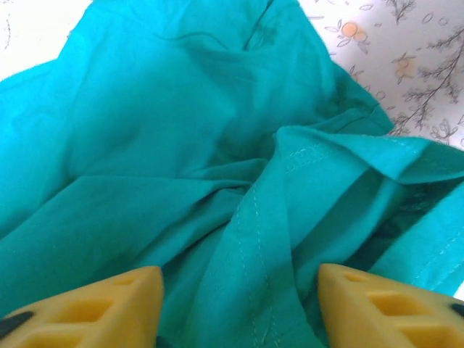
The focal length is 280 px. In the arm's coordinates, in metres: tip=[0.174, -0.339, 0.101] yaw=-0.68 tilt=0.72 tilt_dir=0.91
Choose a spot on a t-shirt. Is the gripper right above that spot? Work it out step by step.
T-shirt: at (254, 239)
Spot straight below the gripper: (239, 277)
Error right in the image ~ 0.006 m
Error up in the image ~ 0.012 m
Image right, in the arm's axes = (cos(yaw), sin(yaw)) = (cos(-0.68), sin(-0.68)) = (0.778, -0.629)
Image up, in the arm's axes = (-sin(yaw), cos(yaw)) = (0.629, 0.778)
Move = error right * image right + error up * image up = 0.006 * (0.778, -0.629) + 0.012 * (0.629, 0.778) = (0.012, 0.006) m
Target = tip + move = (0.174, -0.339) + (0.012, 0.006) = (0.186, -0.333) m
Length of the move = sqrt(0.012**2 + 0.006**2) = 0.013 m
Lined up (within 0.02 m)? 0.013 < 0.02, so yes
